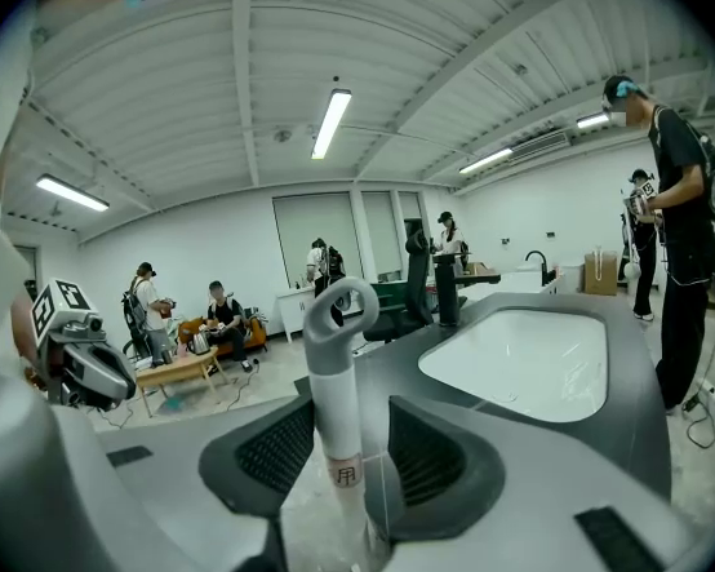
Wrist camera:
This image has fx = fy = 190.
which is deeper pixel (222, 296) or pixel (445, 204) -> pixel (445, 204)
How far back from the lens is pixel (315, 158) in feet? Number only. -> 7.8
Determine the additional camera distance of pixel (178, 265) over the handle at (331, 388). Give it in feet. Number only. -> 8.3
